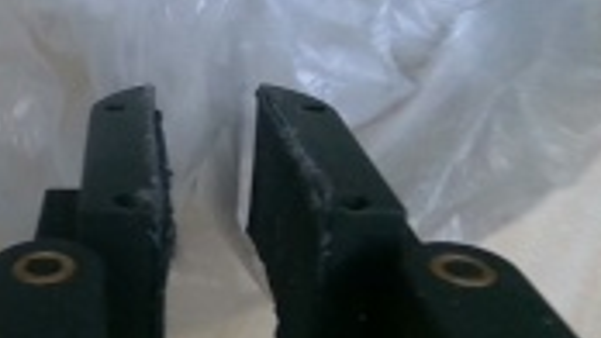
1. How far into the scene is the surface at (430, 222), counting from the camera (inches)?
It's roughly 5.4 inches from the lens.
2. Where along the depth axis is the surface at (516, 160), counting from the camera (inches)?
It's 5.7 inches away.
3. does the surface at (561, 101) sit closer to the lens than the surface at (298, 312) does
True or false?
false
4. Report the depth value at the surface at (478, 222). Answer in inches.
Around 5.7 inches.
5. The surface at (578, 115): more than 10 inches from the lens or not? True or false?
false
6. How far is the surface at (398, 118) from where the picture was taken (inches)?
About 5.3 inches.
7. How far does the surface at (578, 115) sit from the surface at (478, 222) (inches)?
Close to 1.2 inches.
8. Kindly provide the distance between the surface at (561, 101) and the surface at (298, 312). Answer in inches.
I'd say 3.3 inches.
